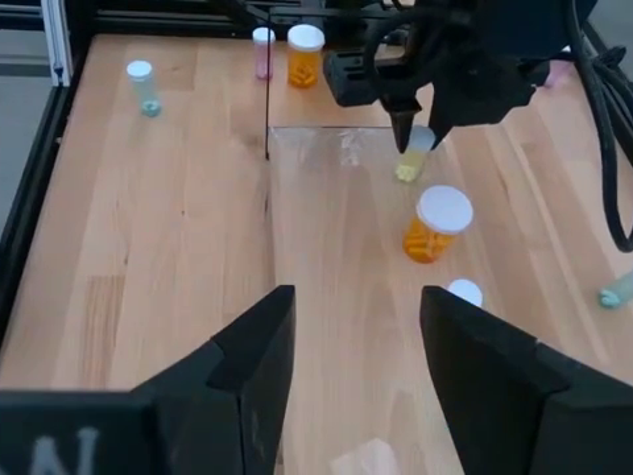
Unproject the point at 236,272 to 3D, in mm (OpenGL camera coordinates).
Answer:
(-79, -35, -426)

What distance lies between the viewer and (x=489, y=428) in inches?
2.86

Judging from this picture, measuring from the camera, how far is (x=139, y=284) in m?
0.410

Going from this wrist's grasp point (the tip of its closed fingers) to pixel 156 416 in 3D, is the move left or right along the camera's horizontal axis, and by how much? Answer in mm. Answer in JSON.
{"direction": "left", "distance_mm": 25}

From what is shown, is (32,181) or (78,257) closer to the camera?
(78,257)

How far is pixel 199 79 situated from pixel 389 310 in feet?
1.303

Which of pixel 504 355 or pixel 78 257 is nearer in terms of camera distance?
pixel 504 355

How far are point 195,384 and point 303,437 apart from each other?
0.927ft

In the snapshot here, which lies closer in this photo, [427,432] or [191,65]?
[427,432]

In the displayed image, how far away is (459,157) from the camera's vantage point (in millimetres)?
537

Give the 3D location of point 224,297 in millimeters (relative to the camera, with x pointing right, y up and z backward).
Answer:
(-88, -57, -412)

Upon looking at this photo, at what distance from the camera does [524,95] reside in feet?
0.974

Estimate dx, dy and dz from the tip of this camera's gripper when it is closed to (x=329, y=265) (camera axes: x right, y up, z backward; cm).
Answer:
(0.1, -0.8, -28.2)

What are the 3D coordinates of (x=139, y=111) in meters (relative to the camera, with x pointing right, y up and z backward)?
(-0.218, 0.155, -0.525)

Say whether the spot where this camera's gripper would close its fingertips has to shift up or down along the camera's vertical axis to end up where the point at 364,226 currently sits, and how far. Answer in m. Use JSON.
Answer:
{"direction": "up", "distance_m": 0.029}

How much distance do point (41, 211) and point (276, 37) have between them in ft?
1.263

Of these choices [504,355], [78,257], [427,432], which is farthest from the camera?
[78,257]

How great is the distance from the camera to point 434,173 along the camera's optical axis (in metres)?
0.464

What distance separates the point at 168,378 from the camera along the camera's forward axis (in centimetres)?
6.3

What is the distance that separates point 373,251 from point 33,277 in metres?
0.323

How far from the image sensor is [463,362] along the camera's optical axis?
0.081m

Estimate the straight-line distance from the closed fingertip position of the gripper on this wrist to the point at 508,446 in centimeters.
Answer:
4.9

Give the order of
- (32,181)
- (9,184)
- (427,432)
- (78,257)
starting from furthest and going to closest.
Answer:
(9,184), (32,181), (78,257), (427,432)

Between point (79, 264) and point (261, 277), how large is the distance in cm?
17.7

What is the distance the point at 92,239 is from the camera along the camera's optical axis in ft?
1.412

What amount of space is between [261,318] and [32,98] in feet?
6.095

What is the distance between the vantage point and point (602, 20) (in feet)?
7.714
